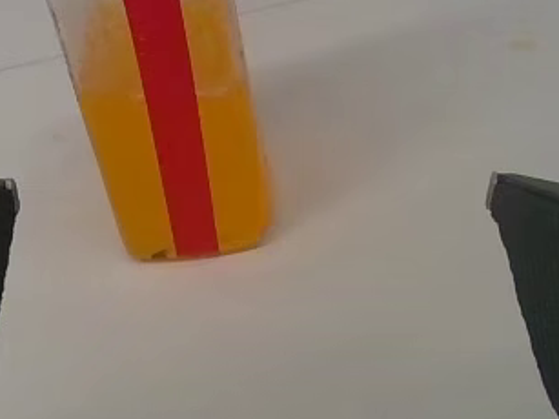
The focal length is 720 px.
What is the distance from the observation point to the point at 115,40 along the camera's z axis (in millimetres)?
160

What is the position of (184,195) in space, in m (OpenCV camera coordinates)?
(-0.024, -0.003, 0.187)

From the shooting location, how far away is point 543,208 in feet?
0.31

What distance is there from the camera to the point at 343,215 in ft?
0.69

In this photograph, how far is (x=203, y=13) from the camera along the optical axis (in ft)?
0.53

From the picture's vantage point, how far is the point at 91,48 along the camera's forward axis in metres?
0.16

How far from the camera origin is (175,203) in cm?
18.8

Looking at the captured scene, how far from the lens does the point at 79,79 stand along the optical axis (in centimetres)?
16.4

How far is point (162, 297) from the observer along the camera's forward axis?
19.3 centimetres

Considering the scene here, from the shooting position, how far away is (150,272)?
7.92 inches
